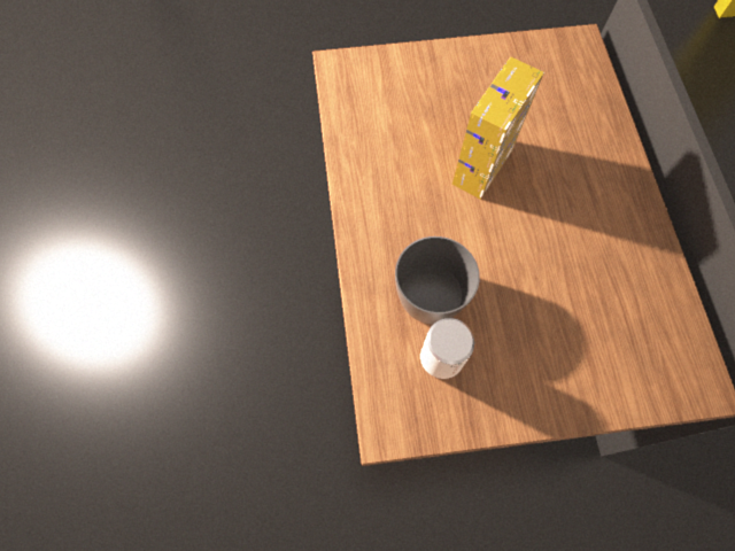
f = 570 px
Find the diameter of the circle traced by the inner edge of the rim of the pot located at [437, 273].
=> 13.4cm
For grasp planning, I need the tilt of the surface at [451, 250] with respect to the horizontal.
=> 84 deg
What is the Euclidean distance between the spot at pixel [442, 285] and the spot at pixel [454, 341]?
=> 17.2cm
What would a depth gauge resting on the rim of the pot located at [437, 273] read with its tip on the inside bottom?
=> 9.0cm
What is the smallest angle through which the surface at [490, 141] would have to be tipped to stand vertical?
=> 0 deg
